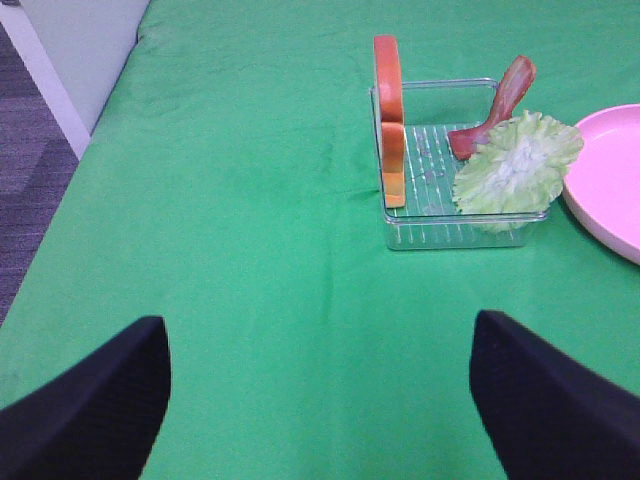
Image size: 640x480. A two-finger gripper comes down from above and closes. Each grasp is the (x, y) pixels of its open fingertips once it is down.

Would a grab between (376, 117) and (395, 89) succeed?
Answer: No

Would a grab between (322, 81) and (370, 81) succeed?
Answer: No

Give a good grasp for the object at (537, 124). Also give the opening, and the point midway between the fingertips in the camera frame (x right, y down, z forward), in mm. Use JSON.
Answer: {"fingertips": [[442, 176], [466, 247]], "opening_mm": 86, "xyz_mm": [122, -7, 446]}

